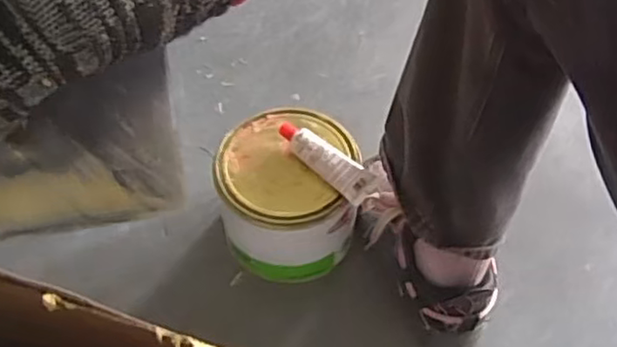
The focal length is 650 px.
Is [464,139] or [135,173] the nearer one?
[135,173]

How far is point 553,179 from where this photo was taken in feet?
2.765

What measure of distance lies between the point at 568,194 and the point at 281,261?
38.8 cm

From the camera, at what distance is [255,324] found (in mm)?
735

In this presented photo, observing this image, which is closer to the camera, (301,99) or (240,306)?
(240,306)

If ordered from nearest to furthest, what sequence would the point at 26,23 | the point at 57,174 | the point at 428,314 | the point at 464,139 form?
1. the point at 26,23
2. the point at 57,174
3. the point at 464,139
4. the point at 428,314

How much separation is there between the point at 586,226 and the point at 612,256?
4.7 centimetres

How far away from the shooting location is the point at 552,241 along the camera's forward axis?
2.645 ft

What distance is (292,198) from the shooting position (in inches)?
27.25

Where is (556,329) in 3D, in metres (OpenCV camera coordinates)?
(0.287, 0.180, 0.743)

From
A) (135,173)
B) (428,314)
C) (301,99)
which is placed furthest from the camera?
(301,99)

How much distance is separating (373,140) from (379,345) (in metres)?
0.326

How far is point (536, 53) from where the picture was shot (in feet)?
1.734

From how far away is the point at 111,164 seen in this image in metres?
0.239

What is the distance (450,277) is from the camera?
0.674m

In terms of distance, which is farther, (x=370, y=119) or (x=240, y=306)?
(x=370, y=119)

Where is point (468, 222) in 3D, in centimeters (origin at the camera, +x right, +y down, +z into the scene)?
(15.9, 4.9, 63.8)

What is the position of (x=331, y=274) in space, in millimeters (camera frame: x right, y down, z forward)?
(28, 120, 775)

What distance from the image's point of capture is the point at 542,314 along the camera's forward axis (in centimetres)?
75.5

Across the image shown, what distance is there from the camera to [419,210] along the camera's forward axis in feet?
2.116

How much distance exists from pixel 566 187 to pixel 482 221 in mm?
264

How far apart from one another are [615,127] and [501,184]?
0.504 feet

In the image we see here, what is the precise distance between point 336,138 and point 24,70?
0.570 metres
